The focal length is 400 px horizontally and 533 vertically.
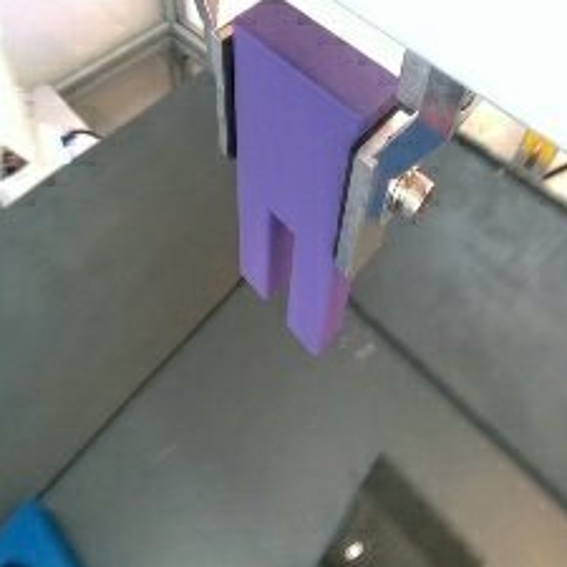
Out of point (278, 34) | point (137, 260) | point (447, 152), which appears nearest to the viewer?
point (278, 34)

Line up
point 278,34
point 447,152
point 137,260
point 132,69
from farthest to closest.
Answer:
1. point 132,69
2. point 447,152
3. point 137,260
4. point 278,34

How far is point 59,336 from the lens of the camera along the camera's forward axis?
419 millimetres

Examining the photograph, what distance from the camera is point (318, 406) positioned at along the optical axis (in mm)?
489

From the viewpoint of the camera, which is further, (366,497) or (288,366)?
(288,366)

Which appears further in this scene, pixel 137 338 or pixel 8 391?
pixel 137 338

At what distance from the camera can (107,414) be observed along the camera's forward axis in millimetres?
456

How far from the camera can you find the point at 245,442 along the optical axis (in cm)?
46.3

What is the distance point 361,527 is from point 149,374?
0.28m

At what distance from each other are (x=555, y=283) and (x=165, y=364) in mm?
466

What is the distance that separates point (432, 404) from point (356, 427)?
100 mm

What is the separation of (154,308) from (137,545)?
197mm

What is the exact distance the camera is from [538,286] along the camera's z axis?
0.46 meters

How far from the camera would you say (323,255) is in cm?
14.9

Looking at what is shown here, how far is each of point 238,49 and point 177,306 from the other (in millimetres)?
400

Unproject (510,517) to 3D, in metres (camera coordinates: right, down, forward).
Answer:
(0.250, 0.194, 0.445)

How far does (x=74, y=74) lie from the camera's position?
31.05 inches

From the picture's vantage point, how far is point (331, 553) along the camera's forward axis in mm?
411

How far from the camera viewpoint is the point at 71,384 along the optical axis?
0.43m

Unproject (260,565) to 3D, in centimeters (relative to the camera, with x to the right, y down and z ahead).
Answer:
(-2.3, 21.8, 40.8)

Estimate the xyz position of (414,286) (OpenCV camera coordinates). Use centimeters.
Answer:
(16.9, 0.2, 51.6)

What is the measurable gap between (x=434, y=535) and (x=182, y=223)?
1.273ft

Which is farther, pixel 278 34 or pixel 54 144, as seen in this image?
pixel 54 144
